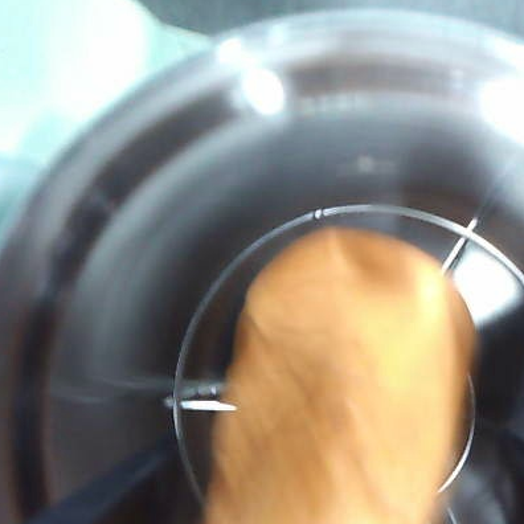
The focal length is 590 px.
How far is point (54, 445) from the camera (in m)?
0.128
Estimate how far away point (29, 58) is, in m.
0.171
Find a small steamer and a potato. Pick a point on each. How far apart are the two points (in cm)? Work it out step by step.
Small steamer: at (21, 393), depth ~ 12.2 cm
Potato: at (339, 430), depth ~ 11.1 cm
Gap across the image ~ 6.5 cm
Depth gap = 12.2 - 11.1 = 1.1 cm
Total distance = sqrt(gap across the image**2 + depth gap**2) = sqrt(6.5**2 + 1.1**2) = 6.6 cm
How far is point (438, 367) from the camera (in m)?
0.112
